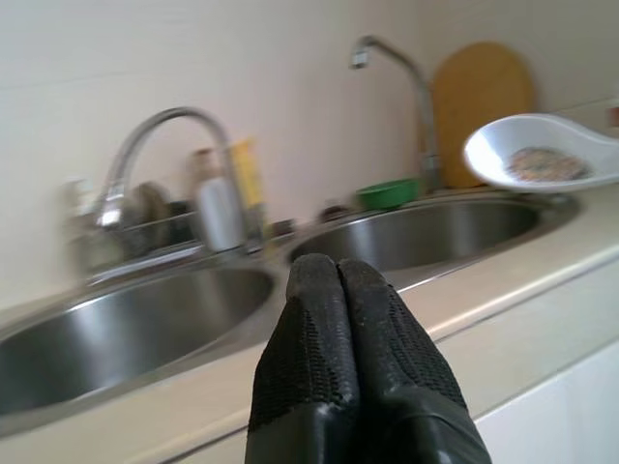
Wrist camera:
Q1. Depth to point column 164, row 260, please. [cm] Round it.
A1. Approximately 66 cm.

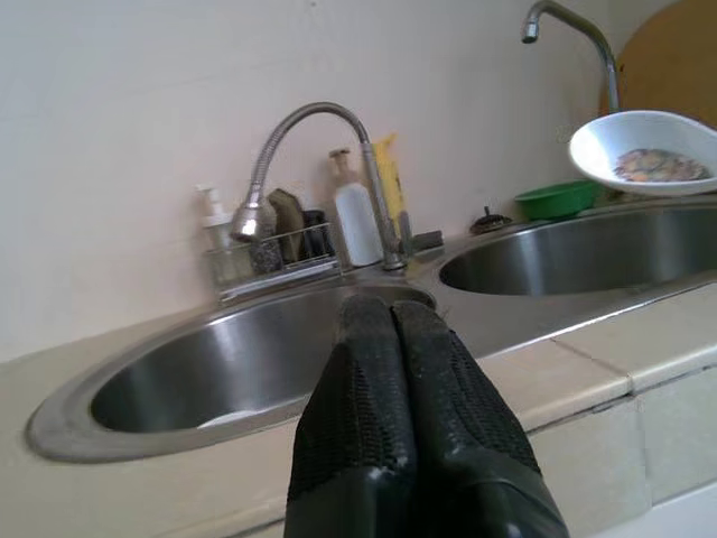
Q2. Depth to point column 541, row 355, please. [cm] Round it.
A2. Approximately 28 cm.

